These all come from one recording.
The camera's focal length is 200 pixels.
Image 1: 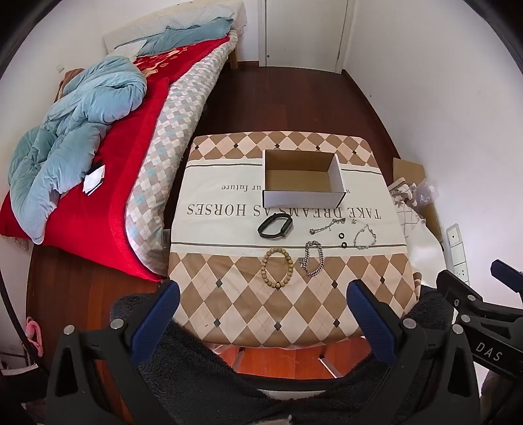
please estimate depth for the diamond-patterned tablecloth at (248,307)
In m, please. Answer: 0.372
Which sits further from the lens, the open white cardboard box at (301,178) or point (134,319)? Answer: open white cardboard box at (301,178)
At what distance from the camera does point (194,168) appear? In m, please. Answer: 0.521
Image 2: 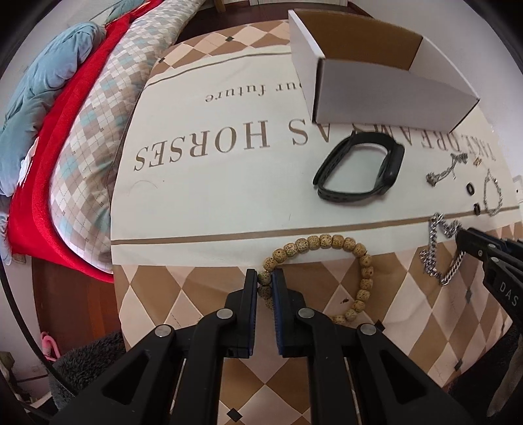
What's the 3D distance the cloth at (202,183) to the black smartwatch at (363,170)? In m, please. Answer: 0.134
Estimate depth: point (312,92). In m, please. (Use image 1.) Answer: 1.476
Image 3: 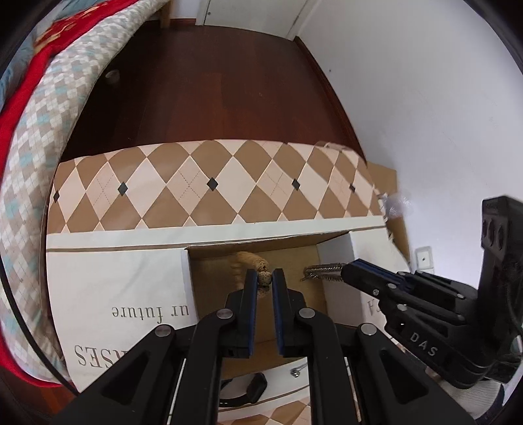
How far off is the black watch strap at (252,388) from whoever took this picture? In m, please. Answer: 0.180
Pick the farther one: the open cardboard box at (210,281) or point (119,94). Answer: point (119,94)
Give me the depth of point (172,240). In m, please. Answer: 0.216
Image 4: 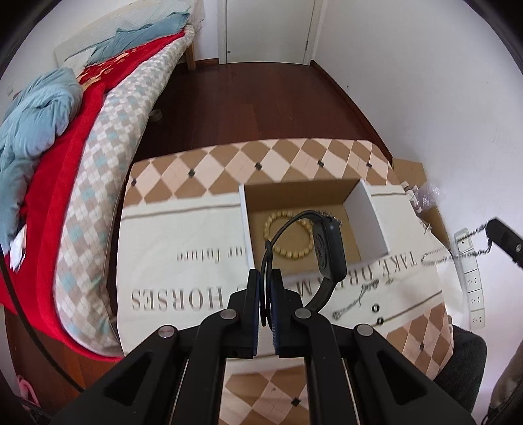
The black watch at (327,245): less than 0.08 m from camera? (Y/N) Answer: N
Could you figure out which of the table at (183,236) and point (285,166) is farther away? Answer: point (285,166)
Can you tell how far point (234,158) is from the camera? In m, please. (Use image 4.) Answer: 0.356
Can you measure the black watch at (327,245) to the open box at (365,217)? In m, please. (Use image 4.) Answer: 0.200
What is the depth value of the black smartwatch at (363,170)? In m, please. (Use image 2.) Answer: 0.147
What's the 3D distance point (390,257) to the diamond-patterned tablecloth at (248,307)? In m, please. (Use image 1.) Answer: 0.349
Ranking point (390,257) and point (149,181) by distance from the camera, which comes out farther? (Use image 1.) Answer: point (149,181)
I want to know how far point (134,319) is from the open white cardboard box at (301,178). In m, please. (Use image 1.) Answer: 0.486
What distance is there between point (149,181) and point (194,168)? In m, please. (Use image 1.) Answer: 0.134
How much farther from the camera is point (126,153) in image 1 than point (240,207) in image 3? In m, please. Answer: 0.239
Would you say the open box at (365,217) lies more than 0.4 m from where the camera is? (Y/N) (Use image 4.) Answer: N
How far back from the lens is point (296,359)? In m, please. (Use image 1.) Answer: 0.673
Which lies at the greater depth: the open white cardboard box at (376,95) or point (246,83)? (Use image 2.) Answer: point (246,83)
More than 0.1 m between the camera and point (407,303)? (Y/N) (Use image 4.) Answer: Y
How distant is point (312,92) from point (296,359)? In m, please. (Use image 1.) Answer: 1.906
